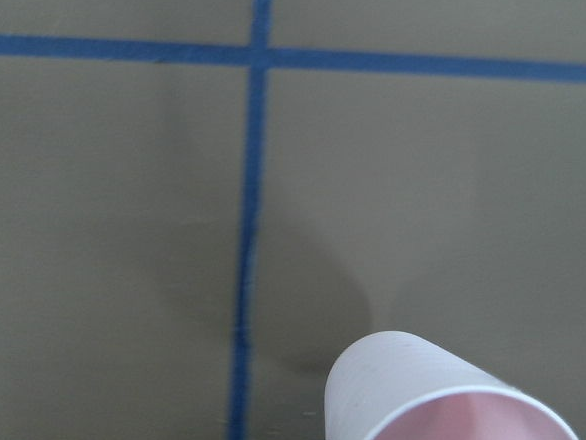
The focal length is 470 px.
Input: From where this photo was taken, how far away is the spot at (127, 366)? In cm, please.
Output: It's 27.6 cm away.
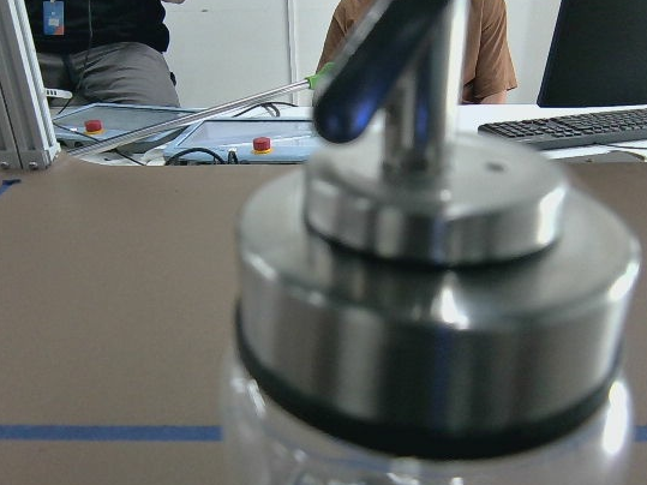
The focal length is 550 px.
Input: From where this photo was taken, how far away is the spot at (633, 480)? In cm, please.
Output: It's 25.2 cm away.
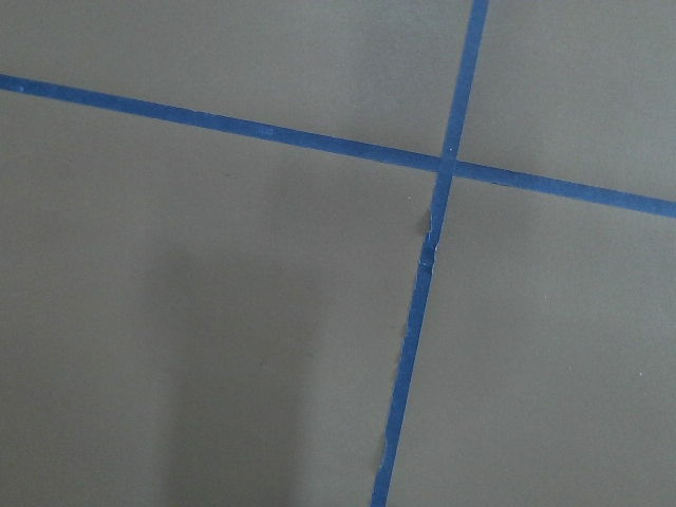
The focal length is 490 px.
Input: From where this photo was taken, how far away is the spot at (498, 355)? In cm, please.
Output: It's 31.9 cm away.
